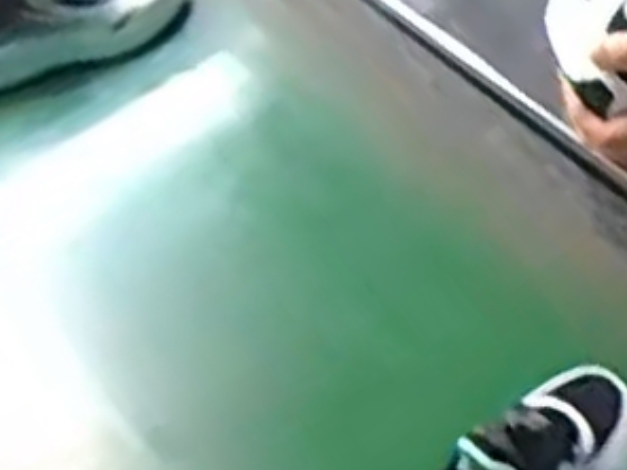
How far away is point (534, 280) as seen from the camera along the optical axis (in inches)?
42.01

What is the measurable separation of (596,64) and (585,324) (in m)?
0.199

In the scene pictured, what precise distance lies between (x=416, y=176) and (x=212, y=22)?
0.681ft

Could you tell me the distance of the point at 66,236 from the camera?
3.794 ft

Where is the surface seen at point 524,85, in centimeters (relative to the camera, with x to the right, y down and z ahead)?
(16.7, -11.8, 112.0)

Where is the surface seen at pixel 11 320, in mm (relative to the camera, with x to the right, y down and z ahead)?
(-240, 69, 1137)

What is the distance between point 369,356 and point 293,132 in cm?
19.0

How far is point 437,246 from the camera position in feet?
3.619

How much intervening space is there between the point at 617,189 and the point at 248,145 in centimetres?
30.5

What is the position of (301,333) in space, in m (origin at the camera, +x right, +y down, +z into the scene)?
(-0.009, 0.078, 1.124)

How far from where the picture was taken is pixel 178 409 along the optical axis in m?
1.123

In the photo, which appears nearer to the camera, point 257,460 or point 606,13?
point 606,13

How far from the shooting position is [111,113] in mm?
1162

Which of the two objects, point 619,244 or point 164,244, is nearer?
point 619,244

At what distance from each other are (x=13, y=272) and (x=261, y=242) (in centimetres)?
19.8

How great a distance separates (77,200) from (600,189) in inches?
16.65

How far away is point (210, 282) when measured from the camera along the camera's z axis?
1.135m

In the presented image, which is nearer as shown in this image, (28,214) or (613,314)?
(613,314)

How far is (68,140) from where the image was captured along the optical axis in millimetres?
1158

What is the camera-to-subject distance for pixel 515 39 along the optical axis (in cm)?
111.7

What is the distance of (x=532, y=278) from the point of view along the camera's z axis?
1.068 m
